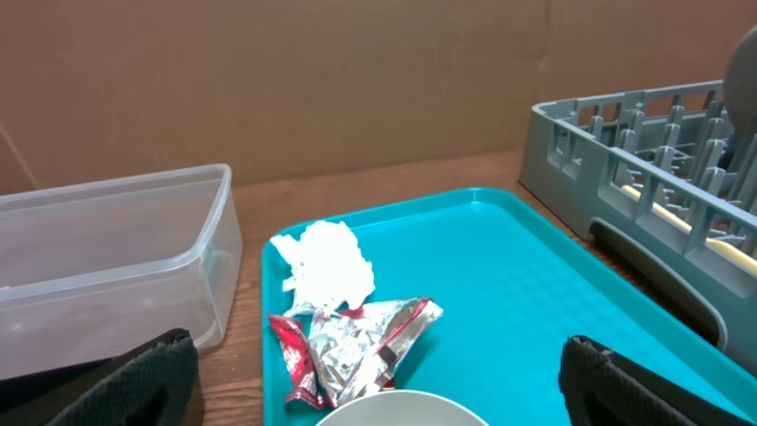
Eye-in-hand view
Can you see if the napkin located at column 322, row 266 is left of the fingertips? Yes.
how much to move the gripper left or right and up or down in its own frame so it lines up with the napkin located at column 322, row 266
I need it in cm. Move 5.0cm left and 11.3cm down.
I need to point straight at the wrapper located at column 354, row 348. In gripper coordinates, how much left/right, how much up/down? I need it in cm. Move 1.8cm left and 13.1cm down.
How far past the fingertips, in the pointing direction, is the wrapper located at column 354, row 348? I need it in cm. The wrapper located at column 354, row 348: 13.0cm.
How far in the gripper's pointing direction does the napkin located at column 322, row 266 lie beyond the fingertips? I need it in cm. That'd be 20.6cm.
